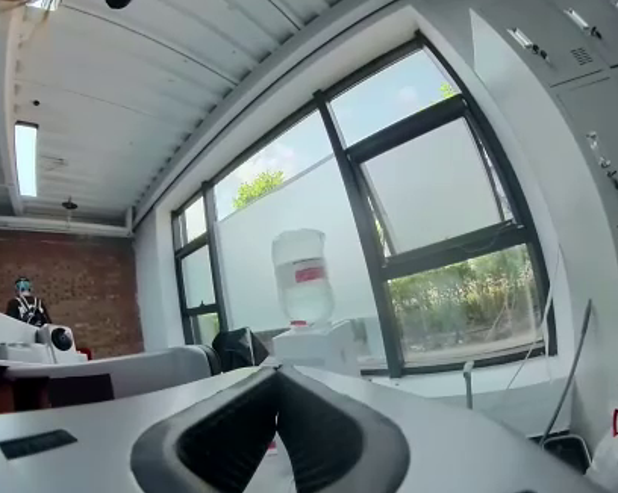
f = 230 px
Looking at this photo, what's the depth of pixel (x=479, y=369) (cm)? 103.0 cm.
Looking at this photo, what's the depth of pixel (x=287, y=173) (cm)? 196.3 cm.
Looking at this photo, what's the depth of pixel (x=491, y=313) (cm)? 115.3 cm.
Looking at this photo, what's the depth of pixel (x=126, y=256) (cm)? 305.2 cm.
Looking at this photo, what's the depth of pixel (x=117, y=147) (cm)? 186.6 cm.
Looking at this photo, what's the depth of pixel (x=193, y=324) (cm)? 264.9 cm.
